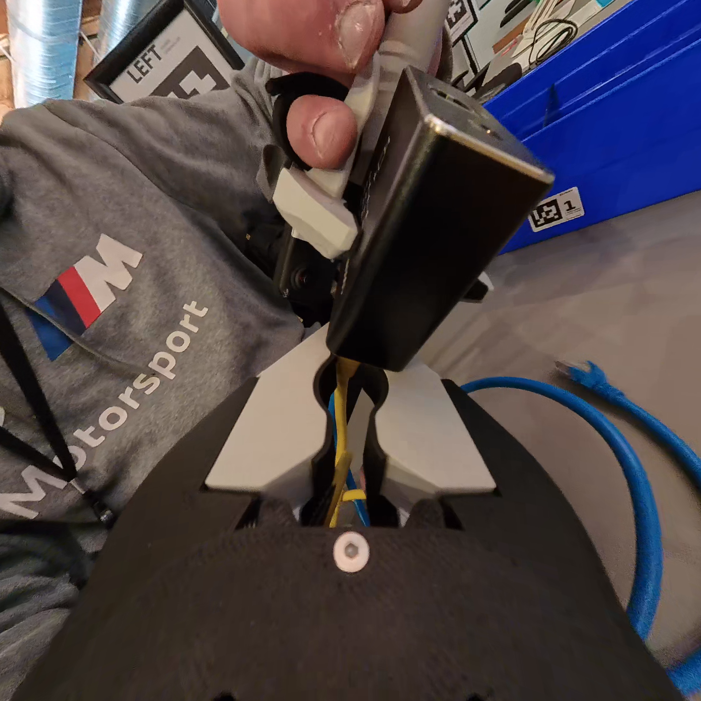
the blue bin at column 606, row 113/the switch at column 436, row 235 farther from lens: the blue bin
camera depth of pixel column 202, row 46: 55.0 cm
the blue bin at column 606, row 113 distance from the grey table at column 569, row 303: 13.1 cm
